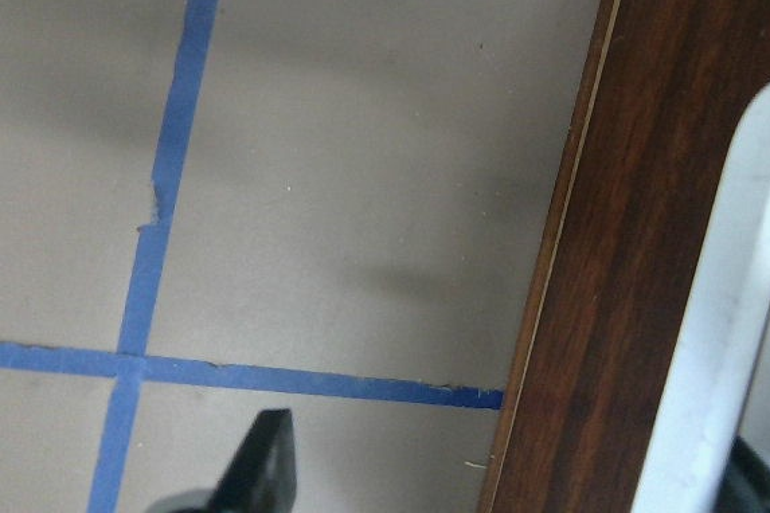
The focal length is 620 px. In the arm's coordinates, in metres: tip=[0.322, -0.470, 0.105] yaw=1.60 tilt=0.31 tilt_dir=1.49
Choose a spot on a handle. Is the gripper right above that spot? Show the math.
Handle: at (753, 312)
Where the gripper would land: (384, 299)
Gap right in the picture: about 0.030 m
Gap up in the picture: about 0.043 m (measured parallel to the ground, though from here the point appears below the landing spot)
Picture right, in the arm's axes = (cos(yaw), sin(yaw)) = (cos(1.60), sin(1.60)) = (-0.029, 1.000)
Picture up, in the arm's axes = (-sin(yaw), cos(yaw)) = (-1.000, -0.029)
Move = gap right * picture right + gap up * picture up = 0.030 * (-0.029, 1.000) + 0.043 * (-1.000, -0.029) = (-0.044, 0.029) m
Goal = tip + move = (0.322, -0.470) + (-0.044, 0.029) = (0.278, -0.441) m
Length of the move = sqrt((-0.044)^2 + 0.029^2) = 0.053 m
Lined up (within 0.02 m)? 0.053 >= 0.02, so no
